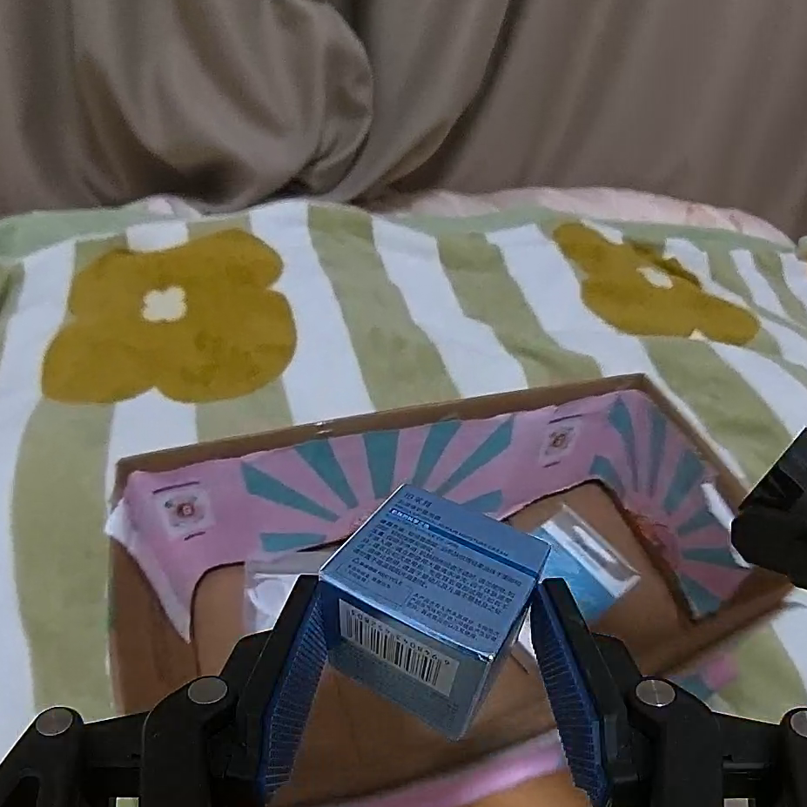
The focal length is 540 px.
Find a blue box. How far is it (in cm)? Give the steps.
Pixel: (424, 596)
Endpoints: (335, 552), (510, 647)
Size in the image = sqrt((510 - 335)**2 + (647 - 552)**2) = 199 px
Real size ~ 4.0 cm
Distance from the camera = focal length * real size / size in the image = 540 * 4.0 / 199 = 10.9 cm
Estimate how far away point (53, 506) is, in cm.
30.4
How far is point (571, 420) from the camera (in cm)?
33.6
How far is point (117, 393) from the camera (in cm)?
39.0
